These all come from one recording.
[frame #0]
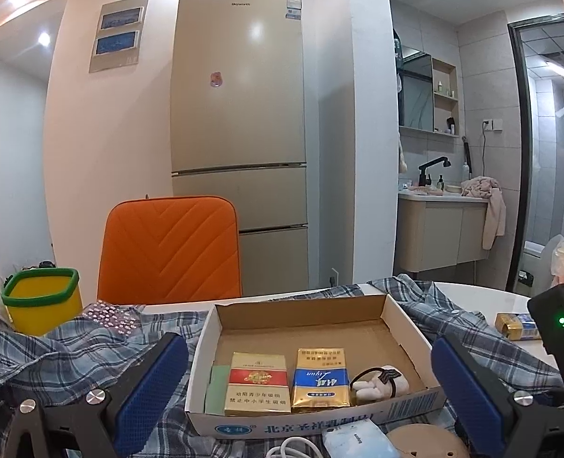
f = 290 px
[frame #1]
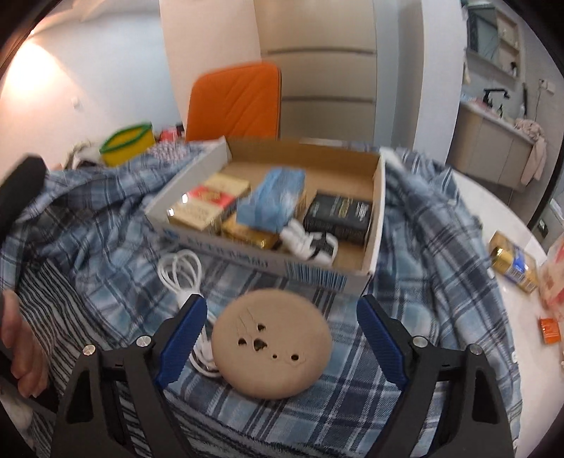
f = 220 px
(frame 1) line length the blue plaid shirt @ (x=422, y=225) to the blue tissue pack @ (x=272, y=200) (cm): 15.1
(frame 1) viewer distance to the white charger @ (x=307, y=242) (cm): 18.0
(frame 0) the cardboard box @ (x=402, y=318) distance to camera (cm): 31.7
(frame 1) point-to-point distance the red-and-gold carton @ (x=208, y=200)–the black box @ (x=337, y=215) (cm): 13.4
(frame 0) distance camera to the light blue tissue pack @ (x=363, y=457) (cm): 13.4
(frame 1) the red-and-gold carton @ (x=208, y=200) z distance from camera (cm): 21.9
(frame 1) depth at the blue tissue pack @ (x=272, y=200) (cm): 18.1
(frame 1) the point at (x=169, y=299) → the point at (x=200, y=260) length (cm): 5.2
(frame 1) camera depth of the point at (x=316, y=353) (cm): 12.2
